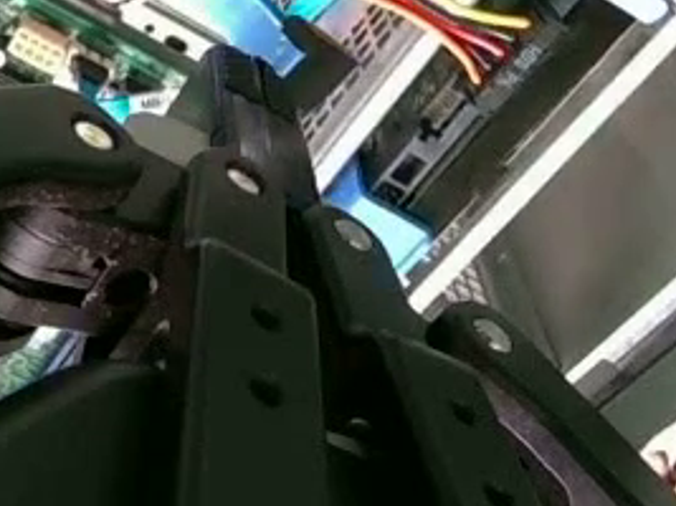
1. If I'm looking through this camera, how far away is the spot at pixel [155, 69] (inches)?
14.4in
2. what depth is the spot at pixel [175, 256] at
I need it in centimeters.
10.7cm
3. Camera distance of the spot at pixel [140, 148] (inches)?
4.8in
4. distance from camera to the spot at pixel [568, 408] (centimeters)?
12.3cm
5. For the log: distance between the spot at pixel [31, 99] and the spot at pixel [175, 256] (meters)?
0.025m
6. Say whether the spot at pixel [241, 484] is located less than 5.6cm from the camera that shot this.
no
